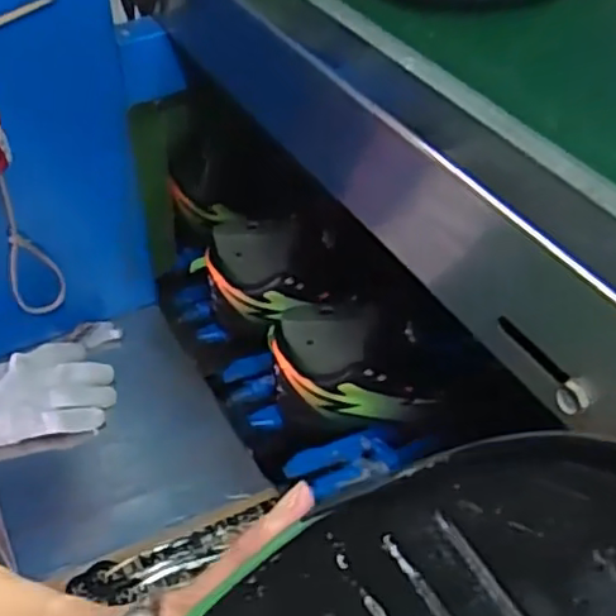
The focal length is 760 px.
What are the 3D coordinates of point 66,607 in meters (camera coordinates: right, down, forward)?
(-0.097, 0.121, 0.290)

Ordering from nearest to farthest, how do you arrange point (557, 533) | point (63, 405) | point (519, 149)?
point (557, 533) → point (519, 149) → point (63, 405)

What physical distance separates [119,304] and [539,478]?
2.272 ft

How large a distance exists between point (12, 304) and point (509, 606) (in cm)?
64.4

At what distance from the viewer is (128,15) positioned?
0.691 m

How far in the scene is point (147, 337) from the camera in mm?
859

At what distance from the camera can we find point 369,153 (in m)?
0.558

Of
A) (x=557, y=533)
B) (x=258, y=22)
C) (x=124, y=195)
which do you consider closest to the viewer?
(x=557, y=533)

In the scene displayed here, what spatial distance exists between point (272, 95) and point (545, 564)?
1.373ft

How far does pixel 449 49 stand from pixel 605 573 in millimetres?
357

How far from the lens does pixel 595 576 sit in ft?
0.752

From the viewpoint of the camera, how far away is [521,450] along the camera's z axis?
23.9 centimetres

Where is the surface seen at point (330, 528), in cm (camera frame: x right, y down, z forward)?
(0.7, 7.5, 26.0)

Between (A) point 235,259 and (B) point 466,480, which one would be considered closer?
(B) point 466,480

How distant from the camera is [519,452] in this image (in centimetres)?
24.0

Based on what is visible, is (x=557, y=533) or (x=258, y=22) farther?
(x=258, y=22)

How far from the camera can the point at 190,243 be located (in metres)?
0.939

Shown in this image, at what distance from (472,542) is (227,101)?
654mm

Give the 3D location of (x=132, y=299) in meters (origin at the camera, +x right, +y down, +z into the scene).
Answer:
(-0.204, -0.010, 0.867)

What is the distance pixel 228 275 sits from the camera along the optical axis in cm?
81.8

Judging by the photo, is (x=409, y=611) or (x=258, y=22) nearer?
(x=409, y=611)

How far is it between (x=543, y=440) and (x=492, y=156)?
21.3cm

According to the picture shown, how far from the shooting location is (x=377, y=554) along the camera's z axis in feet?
0.838
